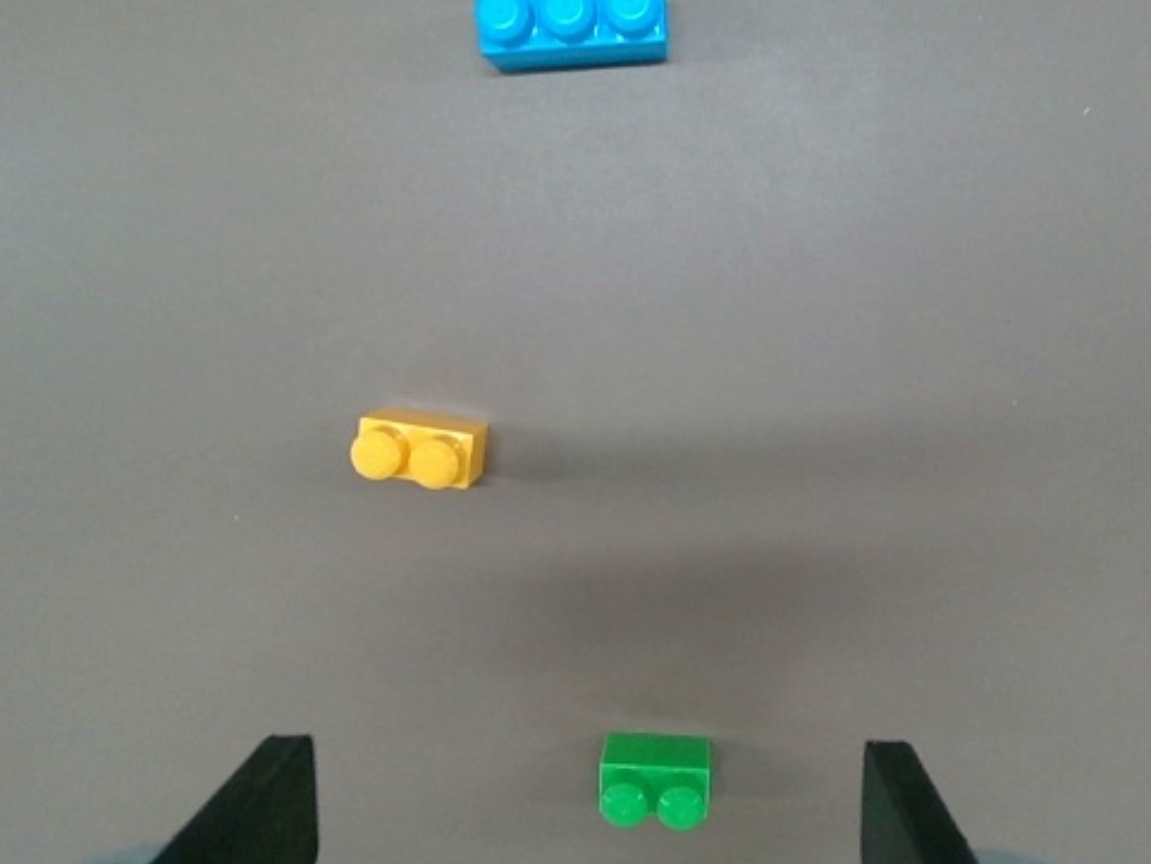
The length of the yellow block is about 7 cm.
The yellow block lies at roughly 49 cm from the camera.
